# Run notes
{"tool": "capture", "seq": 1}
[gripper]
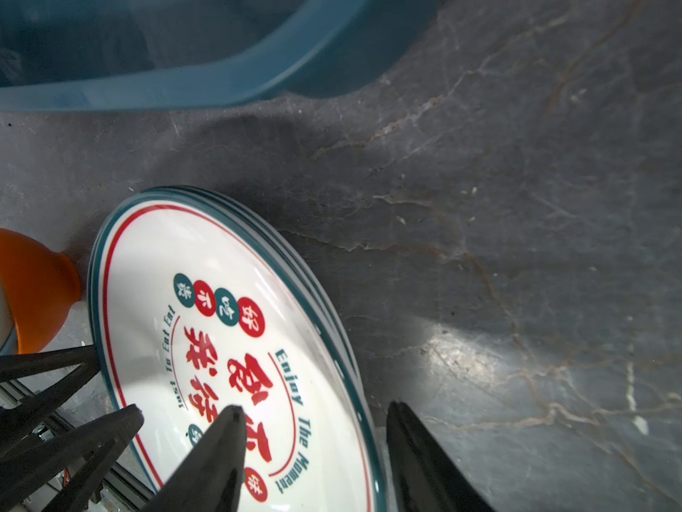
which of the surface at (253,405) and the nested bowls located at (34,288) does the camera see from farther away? The nested bowls located at (34,288).
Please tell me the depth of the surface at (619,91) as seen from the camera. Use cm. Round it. 9 cm.
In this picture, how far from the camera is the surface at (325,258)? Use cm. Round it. 14 cm.
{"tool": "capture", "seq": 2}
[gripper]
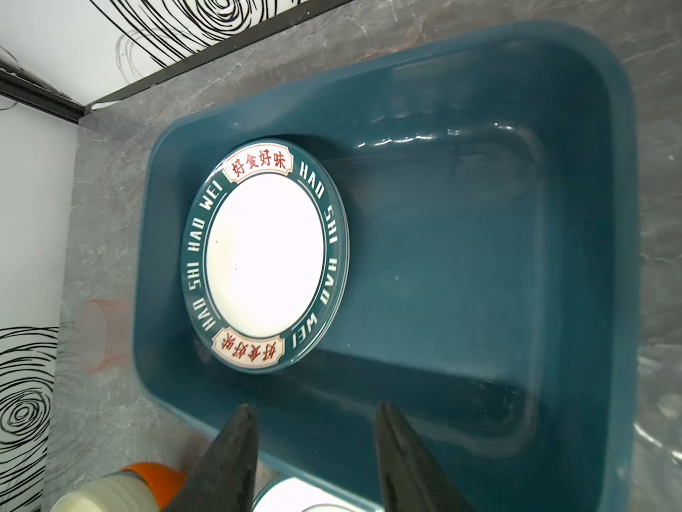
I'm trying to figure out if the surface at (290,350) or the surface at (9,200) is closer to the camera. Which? The surface at (290,350).
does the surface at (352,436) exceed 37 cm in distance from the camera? No.
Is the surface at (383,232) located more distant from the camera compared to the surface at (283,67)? No.
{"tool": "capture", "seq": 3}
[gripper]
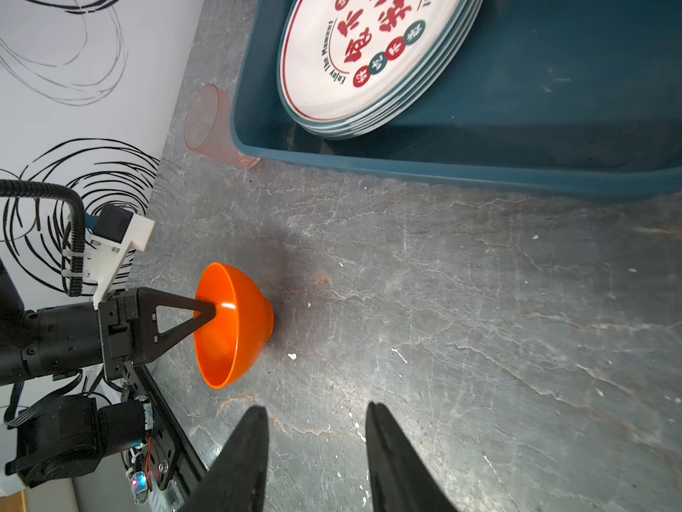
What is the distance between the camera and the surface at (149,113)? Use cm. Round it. 57 cm.
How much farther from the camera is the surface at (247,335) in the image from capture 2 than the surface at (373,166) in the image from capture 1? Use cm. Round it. 15 cm.
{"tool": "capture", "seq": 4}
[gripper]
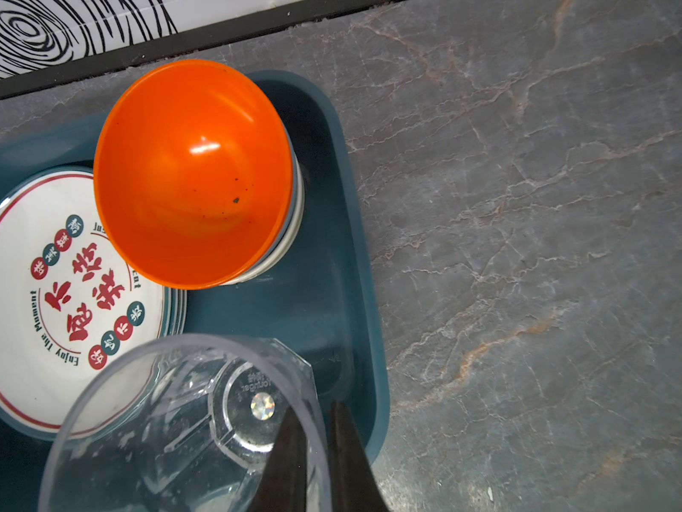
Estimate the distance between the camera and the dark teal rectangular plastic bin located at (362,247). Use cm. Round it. 17 cm.
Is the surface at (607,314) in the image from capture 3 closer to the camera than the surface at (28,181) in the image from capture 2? Yes.
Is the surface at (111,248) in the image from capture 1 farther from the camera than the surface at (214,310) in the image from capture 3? No.
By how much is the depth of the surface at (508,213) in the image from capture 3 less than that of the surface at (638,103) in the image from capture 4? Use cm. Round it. 3 cm.
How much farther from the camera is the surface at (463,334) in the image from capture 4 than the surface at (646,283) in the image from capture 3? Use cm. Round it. 7 cm.
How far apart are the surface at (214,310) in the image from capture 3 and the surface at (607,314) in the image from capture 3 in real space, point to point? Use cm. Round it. 33 cm.
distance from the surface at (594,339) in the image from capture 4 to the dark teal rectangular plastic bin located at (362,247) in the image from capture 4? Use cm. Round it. 20 cm.
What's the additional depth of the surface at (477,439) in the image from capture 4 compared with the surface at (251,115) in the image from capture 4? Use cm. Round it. 8 cm.
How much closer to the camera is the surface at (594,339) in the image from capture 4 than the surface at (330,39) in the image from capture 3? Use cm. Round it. 5 cm.
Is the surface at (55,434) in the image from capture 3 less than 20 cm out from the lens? No.
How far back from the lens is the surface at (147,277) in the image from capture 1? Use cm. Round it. 15 cm.
